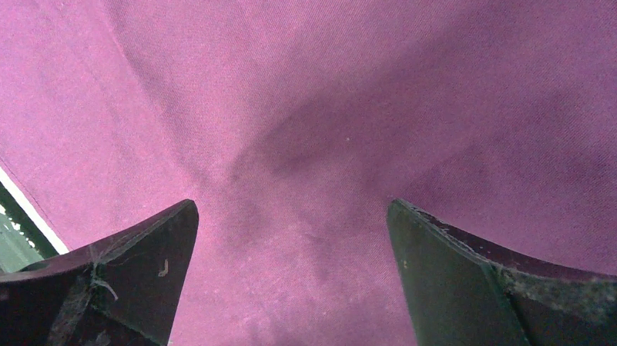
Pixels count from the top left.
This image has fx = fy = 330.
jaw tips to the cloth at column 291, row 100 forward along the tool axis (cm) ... 4.0
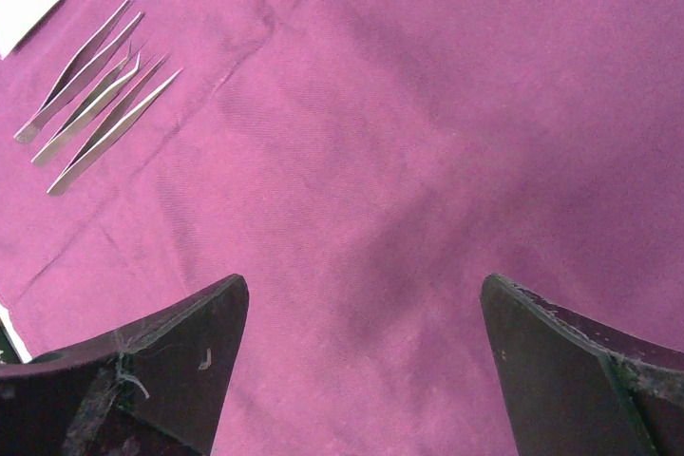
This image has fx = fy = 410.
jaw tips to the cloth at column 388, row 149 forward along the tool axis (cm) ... 10.2
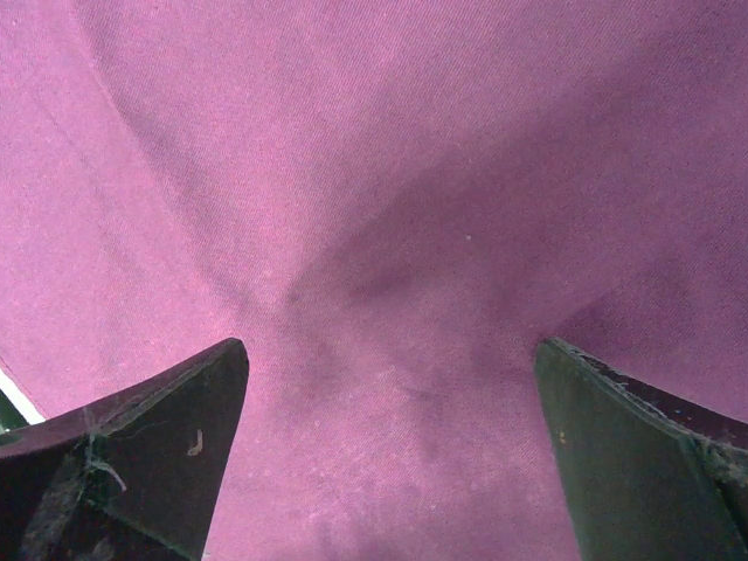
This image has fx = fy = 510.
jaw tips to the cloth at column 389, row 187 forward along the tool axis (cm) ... 3.5
